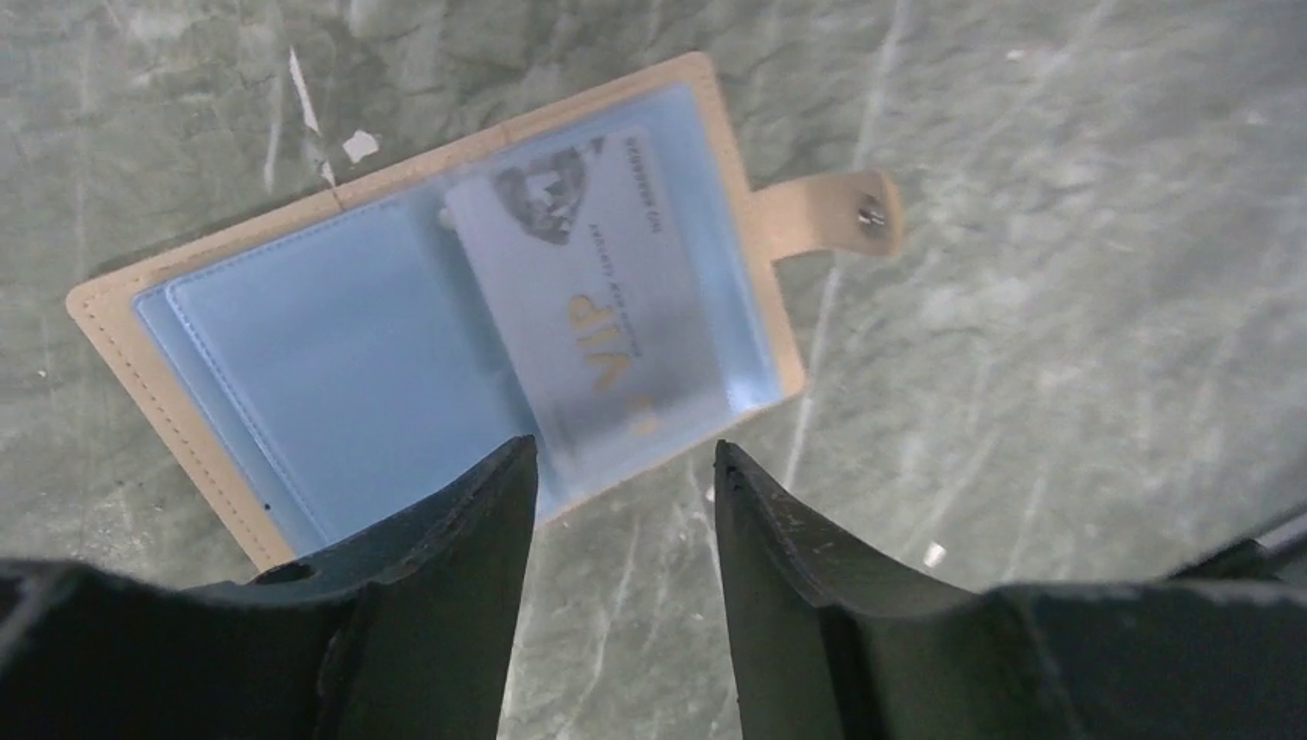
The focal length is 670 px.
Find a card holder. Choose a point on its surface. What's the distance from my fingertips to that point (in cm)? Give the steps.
Where the fingertips would meet: at (624, 452), depth ~ 14.9 cm
Card holder: at (520, 289), depth ~ 17.7 cm
Forward = object depth - fingertip depth = 17.7 - 14.9 = 2.8 cm
Right of the fingertips ~ -2.9 cm
Down from the fingertips ~ -4.0 cm
Total distance = sqrt(forward**2 + right**2 + down**2) = sqrt(2.8**2 + (-2.9)**2 + (-4.0)**2) = 5.7 cm
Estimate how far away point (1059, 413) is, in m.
0.267
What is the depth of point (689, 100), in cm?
17.9
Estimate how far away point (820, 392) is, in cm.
22.1
